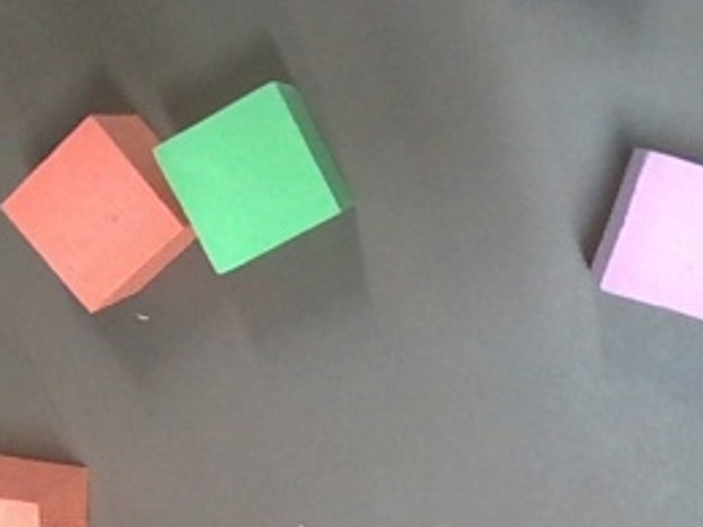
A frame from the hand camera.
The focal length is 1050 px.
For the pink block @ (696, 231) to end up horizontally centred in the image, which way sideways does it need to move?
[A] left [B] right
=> A
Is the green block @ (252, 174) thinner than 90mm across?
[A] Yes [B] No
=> A
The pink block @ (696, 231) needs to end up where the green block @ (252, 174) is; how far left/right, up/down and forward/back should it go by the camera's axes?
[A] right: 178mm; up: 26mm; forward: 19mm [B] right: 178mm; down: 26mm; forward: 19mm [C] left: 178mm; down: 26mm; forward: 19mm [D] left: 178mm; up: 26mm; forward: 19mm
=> D
